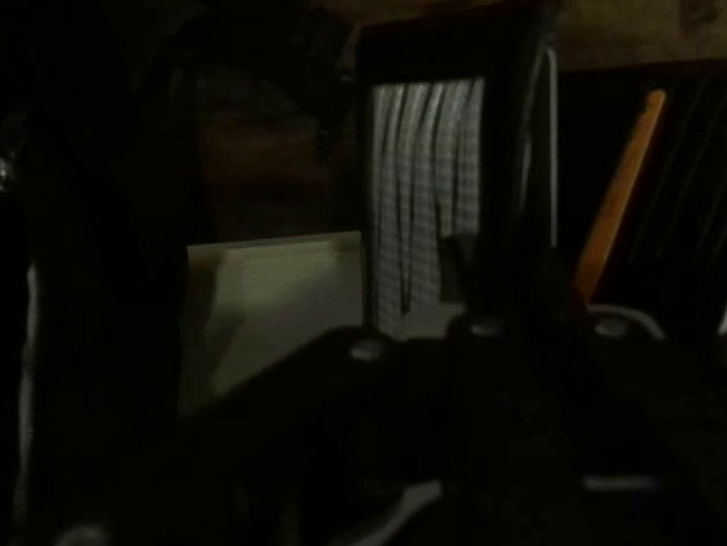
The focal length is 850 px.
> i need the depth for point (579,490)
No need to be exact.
Approximately 9 cm.
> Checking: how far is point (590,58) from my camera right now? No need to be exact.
Approximately 37 cm.
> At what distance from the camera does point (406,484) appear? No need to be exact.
Approximately 13 cm.
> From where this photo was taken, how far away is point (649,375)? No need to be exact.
Approximately 11 cm.
